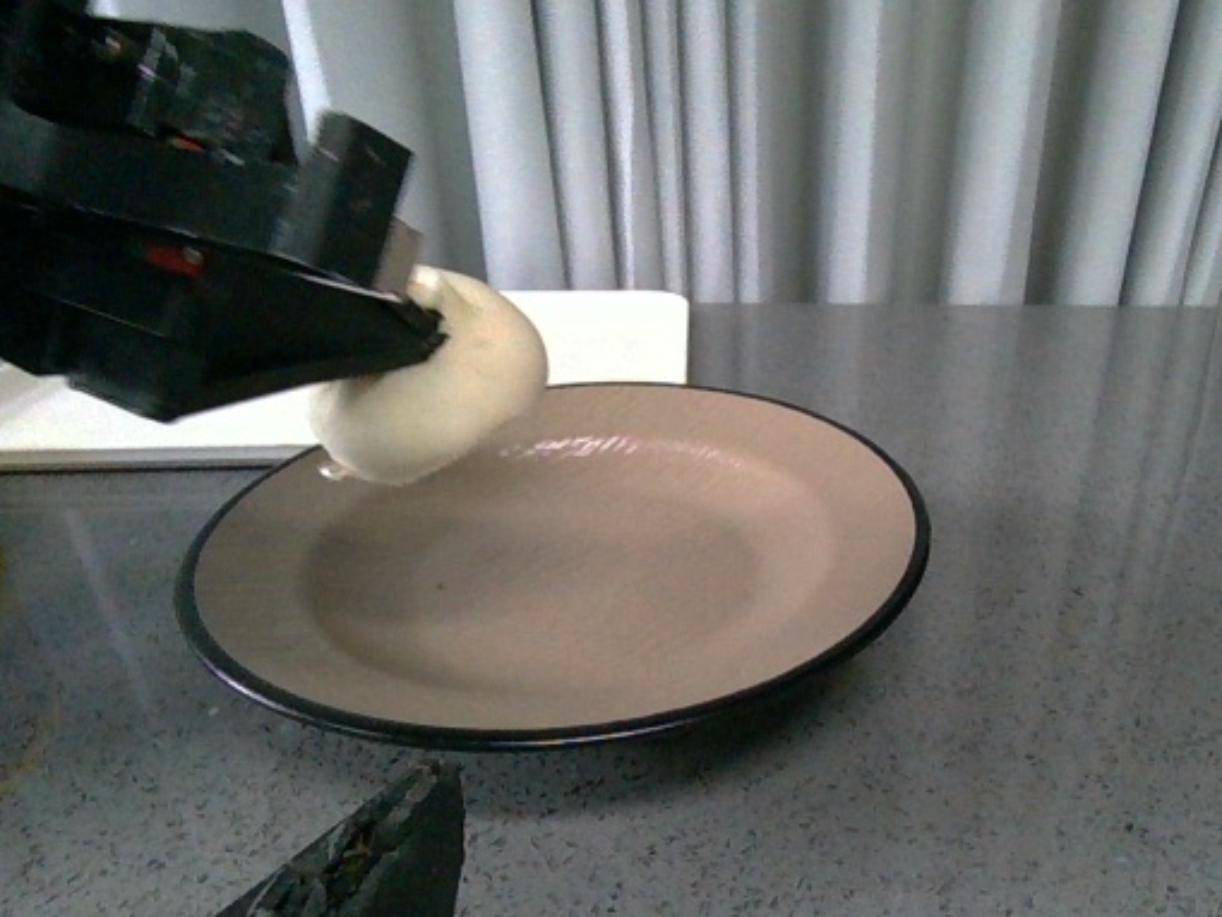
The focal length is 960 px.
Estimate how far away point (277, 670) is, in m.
0.235
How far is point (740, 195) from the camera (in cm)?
67.7
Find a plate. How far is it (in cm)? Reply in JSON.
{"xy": [651, 553], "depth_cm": 34.1}
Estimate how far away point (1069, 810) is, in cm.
25.8
